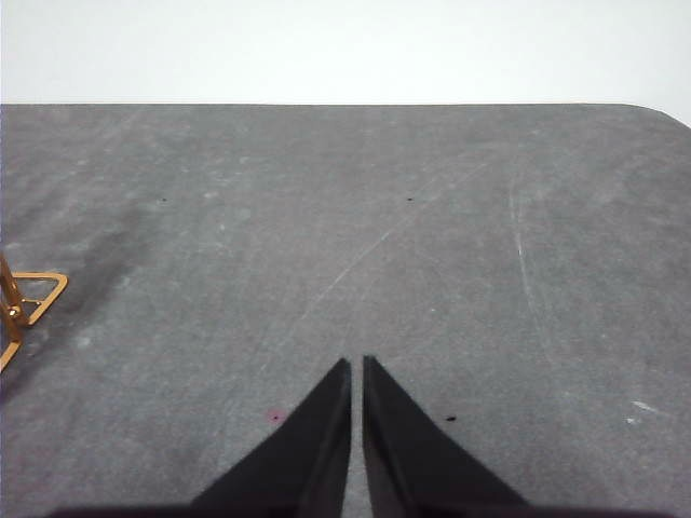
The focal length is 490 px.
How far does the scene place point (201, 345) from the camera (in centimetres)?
29.2

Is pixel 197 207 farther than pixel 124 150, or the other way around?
pixel 124 150

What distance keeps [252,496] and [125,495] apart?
18.5cm

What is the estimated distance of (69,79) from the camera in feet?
2.174

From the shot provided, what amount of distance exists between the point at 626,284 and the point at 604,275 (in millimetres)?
16

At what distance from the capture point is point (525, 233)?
1.325 feet

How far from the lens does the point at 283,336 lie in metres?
0.300

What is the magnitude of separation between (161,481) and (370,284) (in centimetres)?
17.9

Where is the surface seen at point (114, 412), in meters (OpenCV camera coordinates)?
(-0.123, 0.080, 0.252)

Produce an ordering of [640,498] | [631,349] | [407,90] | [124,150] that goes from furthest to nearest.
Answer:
[407,90]
[124,150]
[631,349]
[640,498]

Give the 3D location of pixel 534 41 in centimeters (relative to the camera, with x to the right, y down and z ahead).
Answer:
(24.1, -28.8, 65.1)

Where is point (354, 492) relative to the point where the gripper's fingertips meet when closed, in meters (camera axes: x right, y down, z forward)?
(-0.001, 0.076, 0.096)

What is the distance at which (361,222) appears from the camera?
41.6 centimetres

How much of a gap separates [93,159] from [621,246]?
0.515m

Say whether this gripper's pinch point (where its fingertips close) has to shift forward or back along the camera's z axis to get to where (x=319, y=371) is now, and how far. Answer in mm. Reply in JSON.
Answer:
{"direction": "forward", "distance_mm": 154}

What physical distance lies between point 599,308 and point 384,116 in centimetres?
41.4

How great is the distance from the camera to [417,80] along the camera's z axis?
675 mm

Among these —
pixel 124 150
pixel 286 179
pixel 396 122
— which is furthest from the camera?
pixel 396 122

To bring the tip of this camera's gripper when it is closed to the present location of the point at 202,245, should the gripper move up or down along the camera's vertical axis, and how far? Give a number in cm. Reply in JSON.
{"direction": "up", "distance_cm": 3.9}

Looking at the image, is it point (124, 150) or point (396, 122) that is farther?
point (396, 122)

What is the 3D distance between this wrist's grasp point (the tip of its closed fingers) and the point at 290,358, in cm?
16.9

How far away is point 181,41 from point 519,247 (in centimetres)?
52.0

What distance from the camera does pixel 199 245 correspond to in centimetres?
38.4

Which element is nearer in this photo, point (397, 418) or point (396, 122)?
point (397, 418)

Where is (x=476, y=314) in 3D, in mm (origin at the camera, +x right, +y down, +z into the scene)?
(80, 37, 319)

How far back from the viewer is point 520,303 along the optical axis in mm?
329

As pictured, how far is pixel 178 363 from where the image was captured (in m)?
0.281
